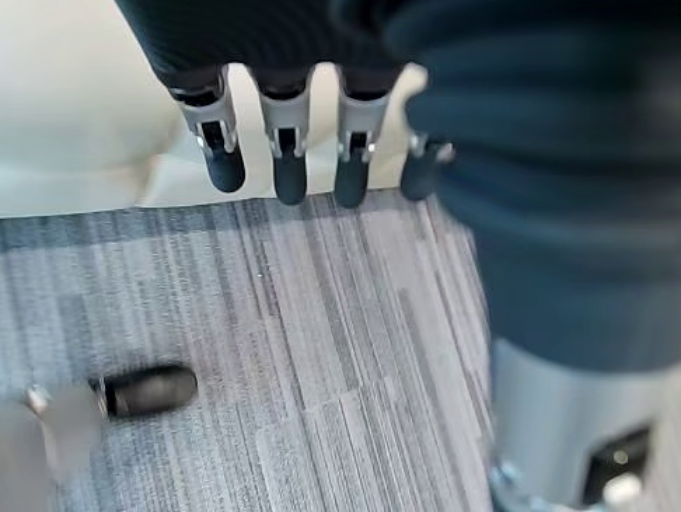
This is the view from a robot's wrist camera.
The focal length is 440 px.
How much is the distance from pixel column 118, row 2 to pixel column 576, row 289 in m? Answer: 0.098
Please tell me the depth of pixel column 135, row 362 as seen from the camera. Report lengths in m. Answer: 0.587
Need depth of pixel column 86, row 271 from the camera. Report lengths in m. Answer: 0.590
